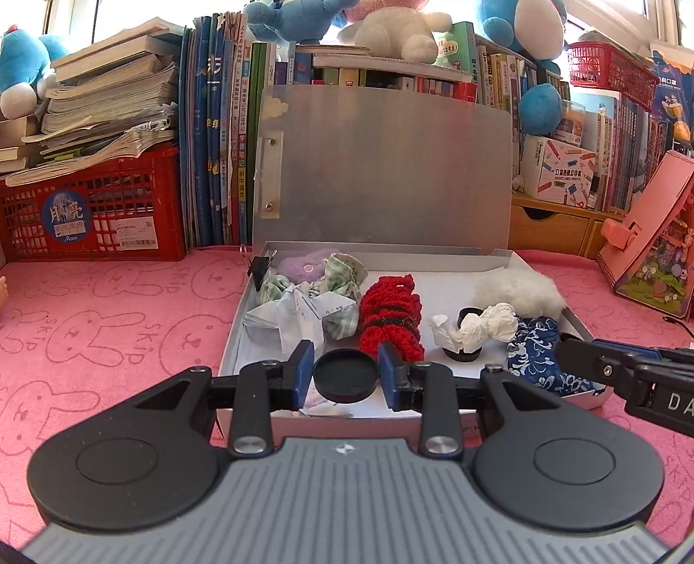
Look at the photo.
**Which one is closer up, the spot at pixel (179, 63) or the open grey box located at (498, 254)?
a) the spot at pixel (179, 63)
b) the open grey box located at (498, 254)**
a)

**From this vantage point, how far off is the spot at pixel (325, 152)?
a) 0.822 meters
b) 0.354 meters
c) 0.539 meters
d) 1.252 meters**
b)

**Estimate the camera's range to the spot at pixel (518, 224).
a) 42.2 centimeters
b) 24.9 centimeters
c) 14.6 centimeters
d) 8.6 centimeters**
a)

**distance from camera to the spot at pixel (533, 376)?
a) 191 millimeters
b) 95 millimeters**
a)

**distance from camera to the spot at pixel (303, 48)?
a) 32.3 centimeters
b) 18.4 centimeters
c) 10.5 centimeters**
a)

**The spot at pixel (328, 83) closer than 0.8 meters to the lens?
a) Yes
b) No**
a)

